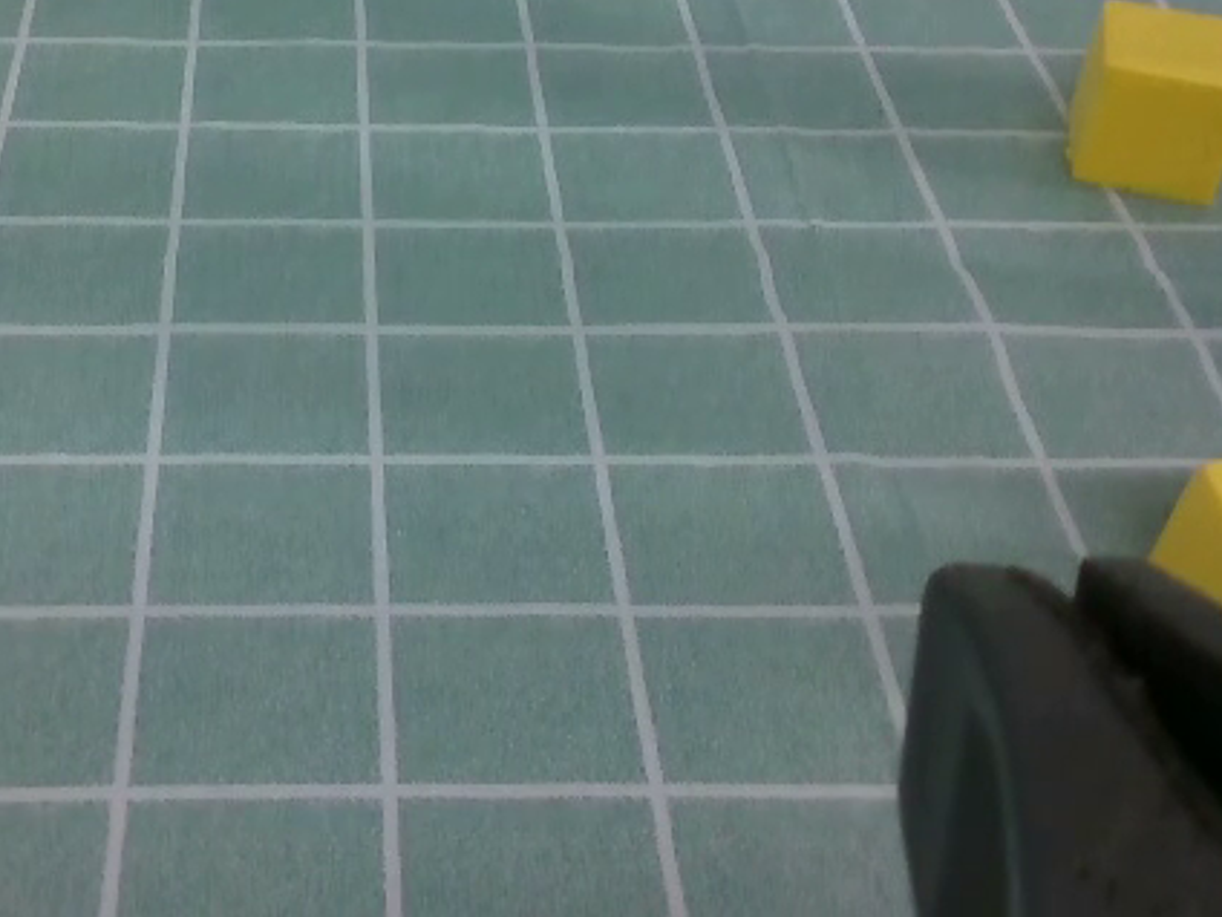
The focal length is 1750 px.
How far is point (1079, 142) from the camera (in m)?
0.465
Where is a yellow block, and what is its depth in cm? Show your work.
Location: (1168, 82)
Opposite edges: (1144, 190), (1178, 12)
Apparent span = sqrt((1178 - 1144)^2 + (190 - 12)^2) = 181 px
Actual span: about 4.8 cm
Distance = focal length * actual span / apparent span = 1750 * 4.8 / 181 = 46.4 cm
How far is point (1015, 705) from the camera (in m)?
0.093
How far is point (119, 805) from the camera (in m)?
0.315
